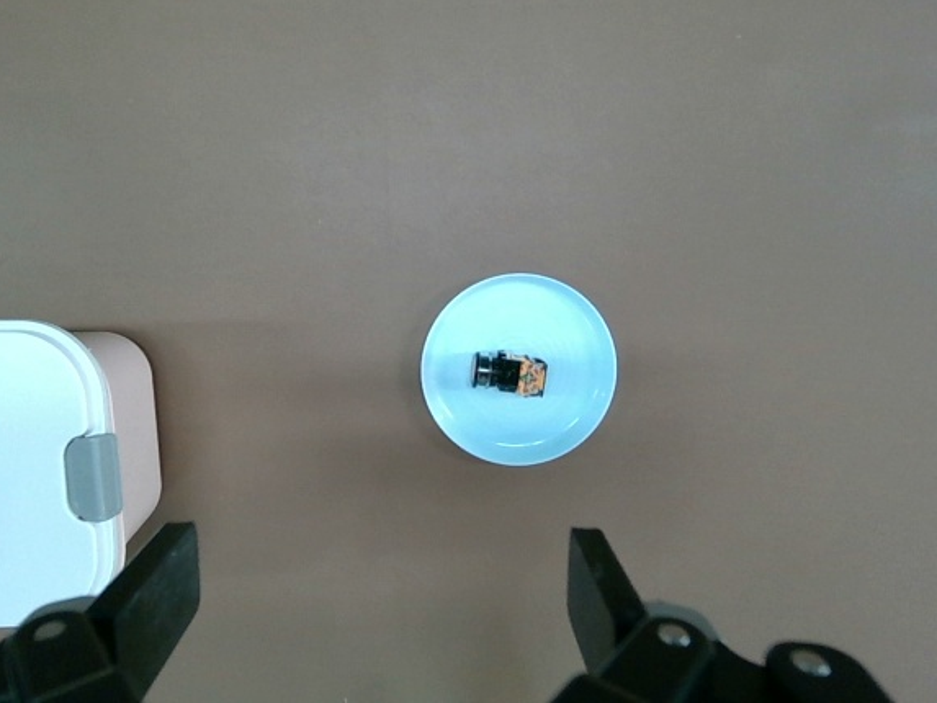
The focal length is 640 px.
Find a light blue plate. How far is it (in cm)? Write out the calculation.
Location: (519, 314)
Edges: (450, 437), (587, 301)
Apparent size = sqrt((587 - 450)**2 + (437 - 301)**2) = 193 px
Real size ~ 18.4 cm
Depth = focal length * real size / apparent size = 640 * 18.4 / 193 = 61.0 cm
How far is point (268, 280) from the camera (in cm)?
61.3
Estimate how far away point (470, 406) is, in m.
0.619
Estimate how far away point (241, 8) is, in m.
0.589
